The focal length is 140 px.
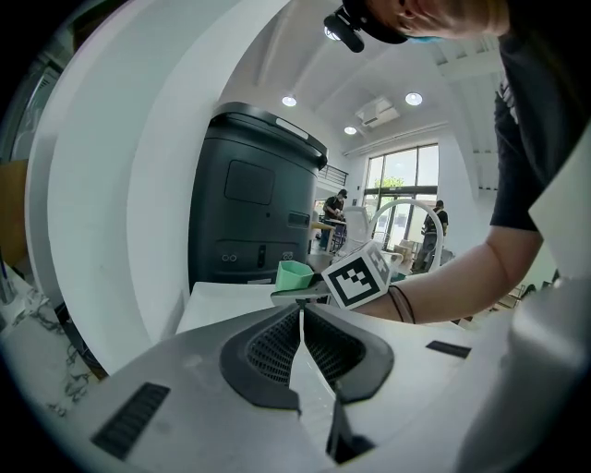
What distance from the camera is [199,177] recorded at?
34.6 centimetres

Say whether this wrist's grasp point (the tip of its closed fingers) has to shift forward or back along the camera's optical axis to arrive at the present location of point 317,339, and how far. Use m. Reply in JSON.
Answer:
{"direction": "back", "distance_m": 0.029}

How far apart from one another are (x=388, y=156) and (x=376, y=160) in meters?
0.618

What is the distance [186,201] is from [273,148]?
1.080ft

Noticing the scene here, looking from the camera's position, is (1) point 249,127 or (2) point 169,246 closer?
(2) point 169,246

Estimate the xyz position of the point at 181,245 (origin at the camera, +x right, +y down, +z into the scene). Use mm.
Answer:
(-277, 20, 276)

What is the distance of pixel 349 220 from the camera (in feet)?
4.182

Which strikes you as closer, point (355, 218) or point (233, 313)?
point (233, 313)

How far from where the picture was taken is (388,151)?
4.482 meters

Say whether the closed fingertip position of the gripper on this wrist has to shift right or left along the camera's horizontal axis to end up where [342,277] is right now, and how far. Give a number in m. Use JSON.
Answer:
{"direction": "right", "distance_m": 0.050}

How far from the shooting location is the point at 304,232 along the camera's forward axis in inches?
23.93

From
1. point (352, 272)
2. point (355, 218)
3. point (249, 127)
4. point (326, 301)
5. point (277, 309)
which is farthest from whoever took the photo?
point (355, 218)

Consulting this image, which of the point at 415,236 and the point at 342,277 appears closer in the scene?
the point at 342,277

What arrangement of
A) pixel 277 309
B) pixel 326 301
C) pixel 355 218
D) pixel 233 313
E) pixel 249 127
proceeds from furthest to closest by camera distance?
1. pixel 355 218
2. pixel 249 127
3. pixel 233 313
4. pixel 326 301
5. pixel 277 309

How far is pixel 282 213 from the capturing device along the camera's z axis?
512 millimetres

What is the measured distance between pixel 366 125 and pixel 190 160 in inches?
234.66

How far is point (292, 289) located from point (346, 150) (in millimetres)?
7233

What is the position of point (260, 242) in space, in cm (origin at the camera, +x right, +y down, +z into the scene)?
(-13.2, 2.0, 48.5)

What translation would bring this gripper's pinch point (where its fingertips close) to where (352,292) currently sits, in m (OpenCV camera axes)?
(0.063, 0.019, 0.059)

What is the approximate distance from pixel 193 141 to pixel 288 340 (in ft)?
1.241

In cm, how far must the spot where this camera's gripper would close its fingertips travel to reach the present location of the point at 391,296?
15.2

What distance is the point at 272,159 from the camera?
0.443 m

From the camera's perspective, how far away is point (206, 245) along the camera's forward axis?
0.387m

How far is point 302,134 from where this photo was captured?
41.5cm

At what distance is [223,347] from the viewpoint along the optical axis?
4.8 cm

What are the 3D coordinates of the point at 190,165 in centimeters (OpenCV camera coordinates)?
(-24.2, -16.1, 25.0)

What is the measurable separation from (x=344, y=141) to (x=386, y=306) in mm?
7242
